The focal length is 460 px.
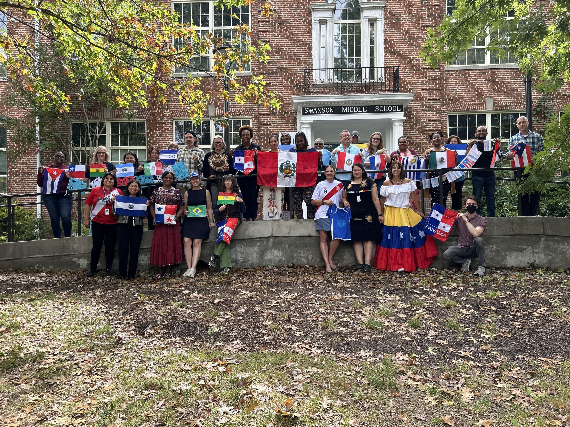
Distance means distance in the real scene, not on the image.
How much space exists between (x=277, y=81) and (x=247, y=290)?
34.7 feet

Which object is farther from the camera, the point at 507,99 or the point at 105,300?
the point at 507,99

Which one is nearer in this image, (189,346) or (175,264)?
(189,346)

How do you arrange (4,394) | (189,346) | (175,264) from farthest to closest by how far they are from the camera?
1. (175,264)
2. (189,346)
3. (4,394)

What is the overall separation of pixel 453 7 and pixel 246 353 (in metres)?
15.5

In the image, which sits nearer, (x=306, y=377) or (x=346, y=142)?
(x=306, y=377)

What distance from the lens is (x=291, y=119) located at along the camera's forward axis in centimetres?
1633

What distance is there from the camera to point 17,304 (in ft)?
24.3

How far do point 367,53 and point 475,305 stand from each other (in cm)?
1184

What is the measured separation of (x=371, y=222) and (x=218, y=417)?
528cm

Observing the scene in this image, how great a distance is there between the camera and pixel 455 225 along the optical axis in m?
8.82

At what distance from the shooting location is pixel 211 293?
24.5 ft

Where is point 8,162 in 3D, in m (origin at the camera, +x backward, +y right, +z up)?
(-16.70, -9.94, 1.83)

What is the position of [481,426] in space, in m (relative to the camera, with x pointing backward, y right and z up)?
(-3.98, 1.69, -1.83)

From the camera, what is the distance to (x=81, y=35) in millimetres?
7324

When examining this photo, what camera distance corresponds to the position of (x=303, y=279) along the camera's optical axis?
8.22 metres

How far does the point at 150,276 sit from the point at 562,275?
753 centimetres

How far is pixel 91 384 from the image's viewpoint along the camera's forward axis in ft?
15.7

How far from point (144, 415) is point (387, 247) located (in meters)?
5.54

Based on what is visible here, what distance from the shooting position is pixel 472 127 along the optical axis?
16.4 metres

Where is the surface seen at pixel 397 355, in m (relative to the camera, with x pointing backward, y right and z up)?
(-5.24, 1.26, -1.60)

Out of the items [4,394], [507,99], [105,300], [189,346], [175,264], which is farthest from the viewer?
[507,99]

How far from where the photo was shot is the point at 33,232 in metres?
13.9
